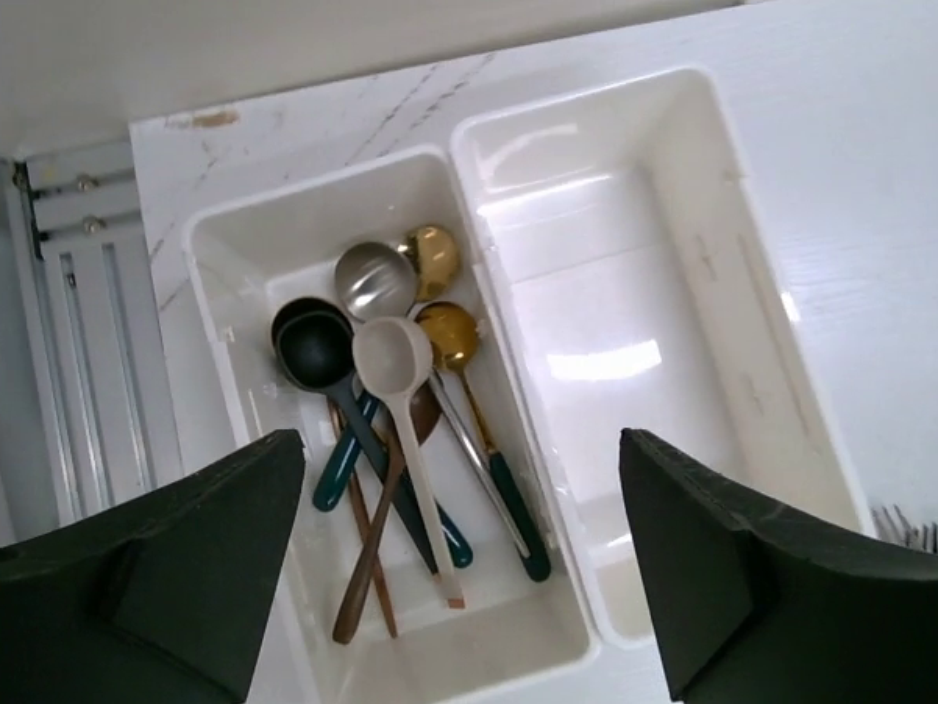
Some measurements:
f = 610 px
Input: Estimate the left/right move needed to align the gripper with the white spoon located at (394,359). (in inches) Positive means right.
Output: -1.7
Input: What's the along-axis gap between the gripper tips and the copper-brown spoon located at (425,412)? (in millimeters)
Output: 131
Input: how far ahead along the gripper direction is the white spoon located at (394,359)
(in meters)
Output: 0.149
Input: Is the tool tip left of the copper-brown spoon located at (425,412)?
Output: No.
